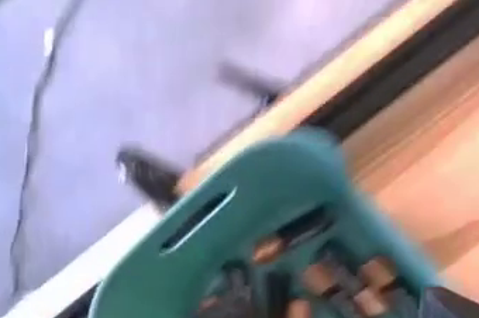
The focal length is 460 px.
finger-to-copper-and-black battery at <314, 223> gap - 15.0 cm
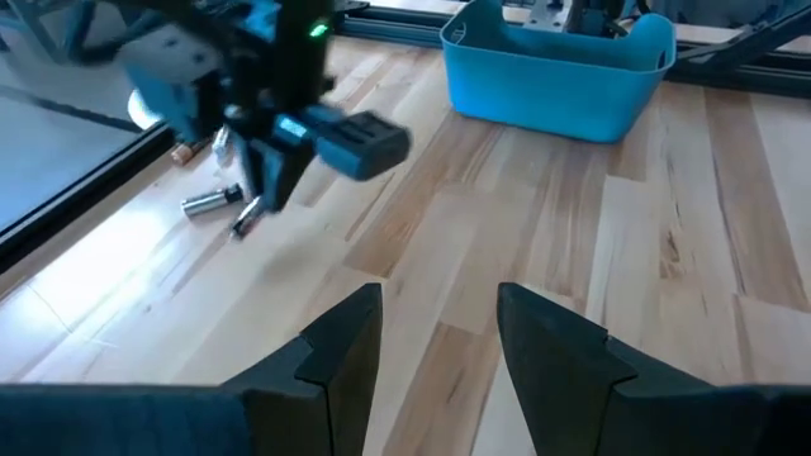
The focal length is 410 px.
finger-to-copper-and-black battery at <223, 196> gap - 29.3 cm
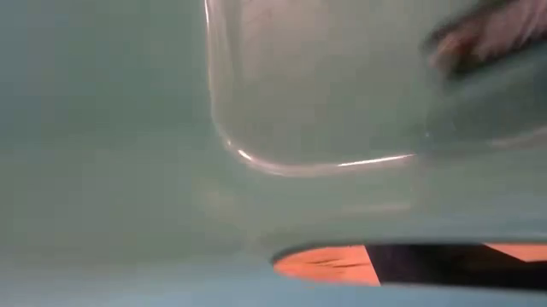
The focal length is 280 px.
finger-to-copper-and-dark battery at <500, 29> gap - 9.6 cm
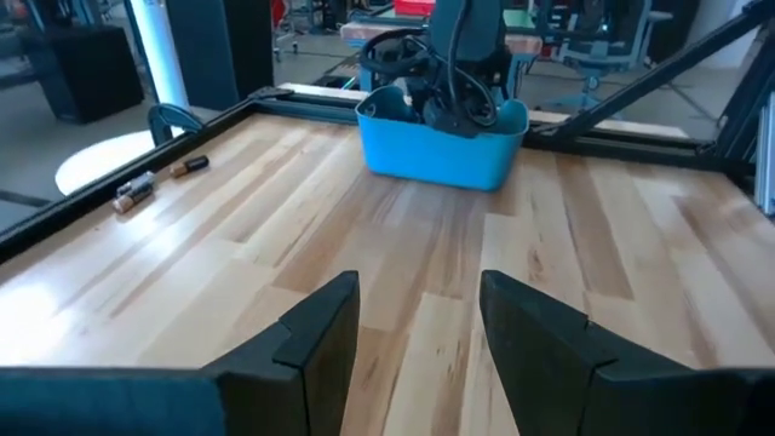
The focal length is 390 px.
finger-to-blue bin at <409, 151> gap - 36.7 cm
